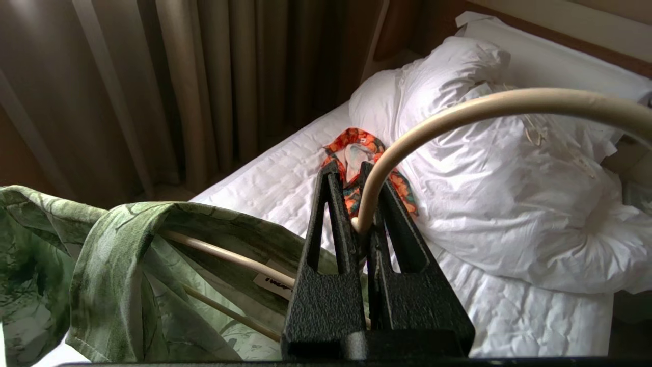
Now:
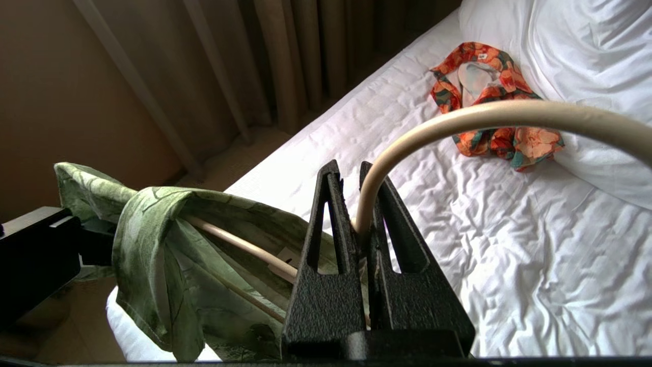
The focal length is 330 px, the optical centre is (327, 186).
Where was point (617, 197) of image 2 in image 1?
[458, 257]
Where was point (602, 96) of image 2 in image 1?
[442, 178]
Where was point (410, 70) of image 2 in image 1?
[307, 146]
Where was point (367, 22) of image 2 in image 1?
[278, 99]
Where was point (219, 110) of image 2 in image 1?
[123, 166]
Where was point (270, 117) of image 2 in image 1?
[179, 177]
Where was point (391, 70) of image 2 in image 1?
[290, 144]
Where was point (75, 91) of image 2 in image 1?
out of view
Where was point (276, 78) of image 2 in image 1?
[187, 140]
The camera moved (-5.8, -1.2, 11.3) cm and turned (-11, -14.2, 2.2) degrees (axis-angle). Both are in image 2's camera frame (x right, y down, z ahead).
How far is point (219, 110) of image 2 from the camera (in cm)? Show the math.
In image 1: (123, 166)
Lens distortion: small
With the camera's turn undone = (123, 166) rotated by (11, 14.2, -2.2) degrees = (218, 112)
Shift in y = 112 - 110 = 2 px, too small to triangulate
Depth ≈ 188.6 cm
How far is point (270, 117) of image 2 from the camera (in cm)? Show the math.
In image 1: (179, 177)
Lens distortion: small
With the camera's turn undone = (179, 177) rotated by (11, 14.2, -2.2) degrees = (266, 119)
Shift in x = 266 - 270 = -4 px, too small to triangulate
Depth ≈ 201.5 cm
